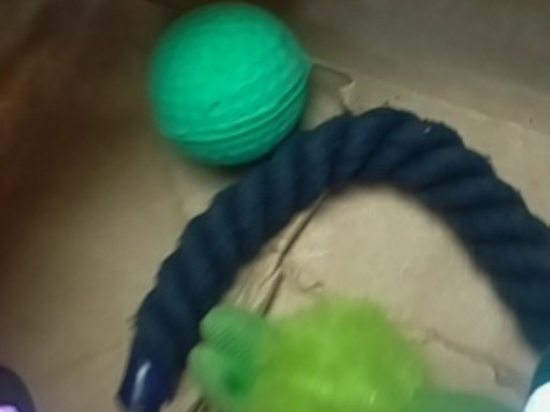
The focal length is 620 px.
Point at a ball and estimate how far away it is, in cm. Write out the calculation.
Position in the image: (231, 69)
Endpoints: (230, 2), (230, 164)
Size in pixels = 164 − 2 = 162 px
Actual size ≈ 4.0 cm
Distance = focal length × actual size ÷ size in pixels = 620 × 4.0 ÷ 162 = 15.3 cm
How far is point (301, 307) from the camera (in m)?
0.158
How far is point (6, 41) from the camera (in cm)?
17.0
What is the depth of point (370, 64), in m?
0.174
